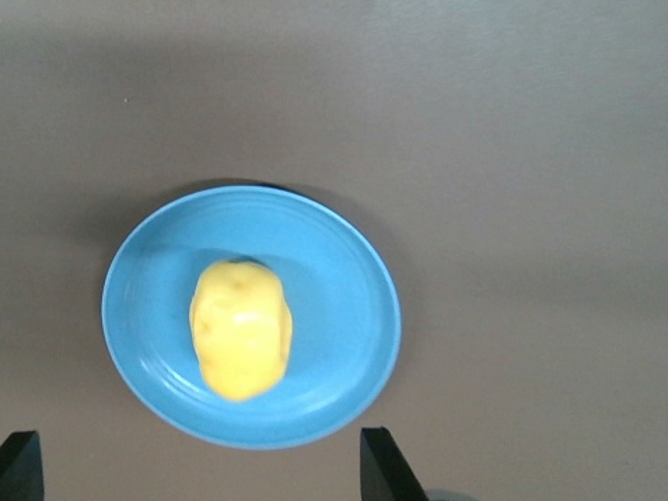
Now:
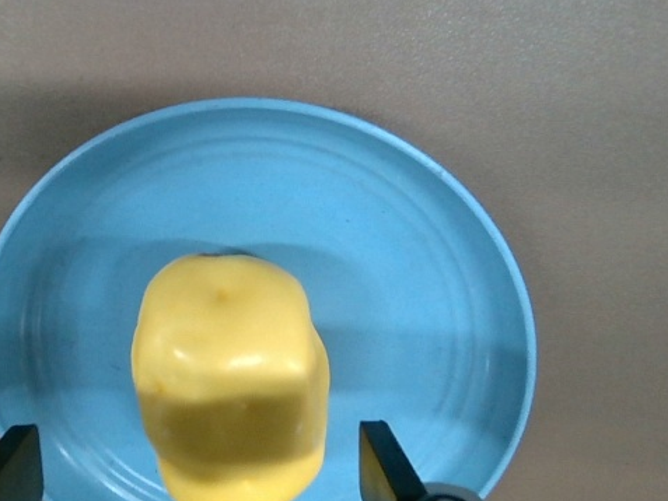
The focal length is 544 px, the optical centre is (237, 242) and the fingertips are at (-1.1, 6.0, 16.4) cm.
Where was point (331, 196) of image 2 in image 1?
[300, 232]
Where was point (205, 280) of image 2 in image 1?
[230, 275]
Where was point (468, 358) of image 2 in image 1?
[369, 323]
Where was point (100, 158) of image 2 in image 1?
[177, 209]
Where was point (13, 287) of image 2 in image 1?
[125, 271]
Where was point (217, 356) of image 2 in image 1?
[236, 313]
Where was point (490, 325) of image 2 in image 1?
[381, 306]
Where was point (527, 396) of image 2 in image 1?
[395, 343]
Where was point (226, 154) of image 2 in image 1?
[244, 206]
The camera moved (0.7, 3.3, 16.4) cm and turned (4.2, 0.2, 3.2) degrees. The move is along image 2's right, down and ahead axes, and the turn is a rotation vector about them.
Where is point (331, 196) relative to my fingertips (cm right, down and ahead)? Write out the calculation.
In image 1: (300, 232)
Lens distortion: small
Corrected for the turn = (300, 232) rotated by (-4.2, -0.2, -3.2) degrees = (299, 268)
Disparity in y = 268 - 196 = 72 px
Pixels from centre = 268 - 242 = 26 px
Depth = (focal length × move down - pixels from centre × move ahead) / disparity = (544 × 3.3 - 26 × 16.4) / 72 = (1795.2 - 426.4) / 72 = 1368.8 / 72 = 19.0 cm
Right of the camera = (x - centre x) × depth / focal length = (331 - 237) × 19.0 / 544 = 3.3 cm
Down from the camera = (y - centre y) × depth / focal length = (196 - 242) × 19.0 / 544 = -1.6 cm
From the fingertips = (right, down, depth) - fingertips = (3.3, -1.6, 19.0) - (-1.1, 6.0, 16.4) = (4.4, -7.6, 2.6) cm
Between the fingers? no
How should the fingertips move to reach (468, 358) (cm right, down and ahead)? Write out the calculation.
In image 1: (369, 323)
Lens distortion: small
Corrected for the turn = (369, 323) rotated by (-4.2, -0.2, -3.2) degrees = (374, 357)
Disparity in x = 374 - 468 = -94 px
Pixels from centre = 374 - 237 = 137 px
Depth = (focal length × move right - pixels from centre × move ahead) / disparity = (544 × 0.7 - 137 × 16.4) / (-94) = (380.8 - 2246.8) / (-94) = -1866 / (-94) = 19.9 cm
Right of the camera = (x - centre x) × depth / focal length = (468 - 237) × 19.9 / 544 = 8.5 cm
Down from the camera = (y - centre y) × depth / focal length = (358 - 242) × 19.9 / 544 = 4.2 cm
From the fingertips = (right, down, depth) - fingertips = (8.5, 4.2, 19.9) - (-1.1, 6.0, 16.4) = (9.6, -1.8, 3.5) cm
Between the fingers? no
